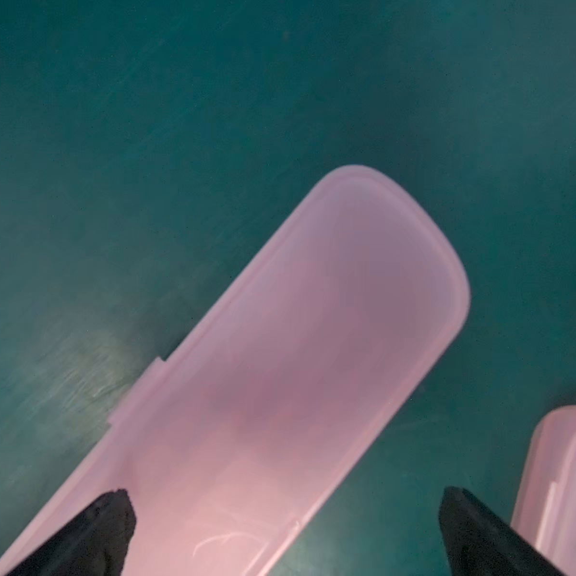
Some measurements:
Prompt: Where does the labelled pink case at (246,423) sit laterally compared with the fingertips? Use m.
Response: 0.016 m to the left, more or less.

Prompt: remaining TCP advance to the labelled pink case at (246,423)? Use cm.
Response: Approximately 3.2 cm.

